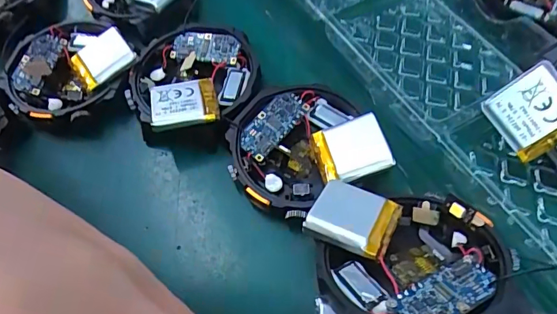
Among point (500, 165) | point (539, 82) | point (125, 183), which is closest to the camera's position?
point (539, 82)

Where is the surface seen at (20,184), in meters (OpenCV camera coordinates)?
(-0.066, 0.007, 0.112)

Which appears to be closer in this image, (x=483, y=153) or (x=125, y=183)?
(x=483, y=153)

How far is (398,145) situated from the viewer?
15.0 centimetres

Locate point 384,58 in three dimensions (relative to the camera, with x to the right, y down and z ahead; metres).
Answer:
(0.041, -0.038, 0.170)

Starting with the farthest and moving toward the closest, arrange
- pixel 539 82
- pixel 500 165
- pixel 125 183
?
pixel 125 183
pixel 500 165
pixel 539 82

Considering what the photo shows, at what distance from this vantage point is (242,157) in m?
0.148

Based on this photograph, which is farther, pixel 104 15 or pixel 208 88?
pixel 104 15

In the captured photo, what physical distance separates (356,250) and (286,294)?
0.082 metres

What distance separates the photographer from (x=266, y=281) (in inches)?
7.38

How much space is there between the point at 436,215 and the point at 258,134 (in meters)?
0.063

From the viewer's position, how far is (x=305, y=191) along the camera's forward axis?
5.44 inches

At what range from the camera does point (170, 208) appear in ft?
0.582

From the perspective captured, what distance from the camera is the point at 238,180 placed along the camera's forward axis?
0.150 meters

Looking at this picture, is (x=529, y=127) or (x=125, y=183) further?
(x=125, y=183)

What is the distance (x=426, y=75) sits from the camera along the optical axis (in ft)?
0.541

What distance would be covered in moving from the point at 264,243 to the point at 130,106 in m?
0.074

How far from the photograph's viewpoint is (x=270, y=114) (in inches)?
6.11

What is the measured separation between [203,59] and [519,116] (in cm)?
11.3

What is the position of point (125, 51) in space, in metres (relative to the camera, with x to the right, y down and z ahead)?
(-0.059, -0.041, 0.170)

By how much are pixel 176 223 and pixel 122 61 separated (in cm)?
6.8

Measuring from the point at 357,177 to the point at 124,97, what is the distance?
0.093m

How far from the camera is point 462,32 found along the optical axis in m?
0.179
